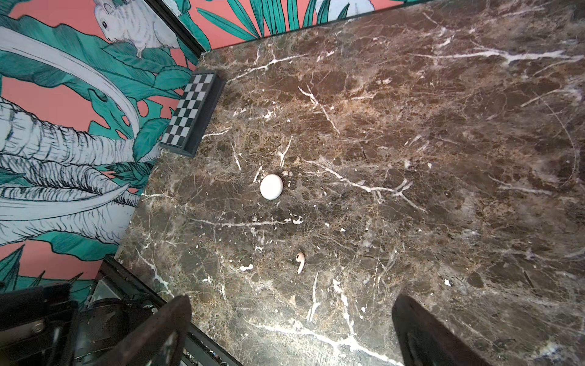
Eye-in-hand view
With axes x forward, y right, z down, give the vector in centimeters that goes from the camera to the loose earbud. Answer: (35.5, 2.0, 11.5)
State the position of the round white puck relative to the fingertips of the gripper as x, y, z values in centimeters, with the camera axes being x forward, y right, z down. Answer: (31.9, -3.6, -5.5)
